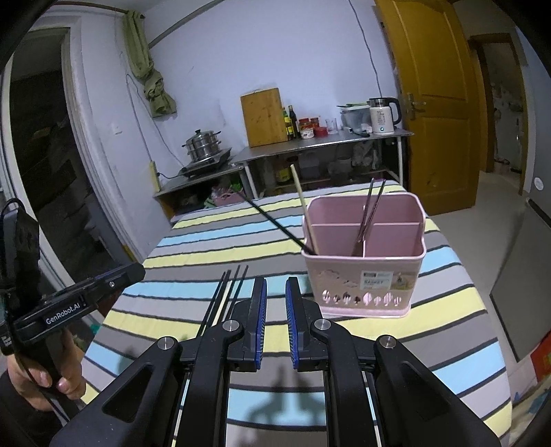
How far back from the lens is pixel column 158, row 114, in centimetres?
142.3 centimetres
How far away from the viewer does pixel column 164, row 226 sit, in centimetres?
150.4 centimetres
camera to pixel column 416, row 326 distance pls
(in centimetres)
21.4 centimetres
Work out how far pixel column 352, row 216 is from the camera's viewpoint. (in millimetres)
286 millimetres
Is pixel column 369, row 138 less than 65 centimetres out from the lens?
No
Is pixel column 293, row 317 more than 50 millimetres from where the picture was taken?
Yes
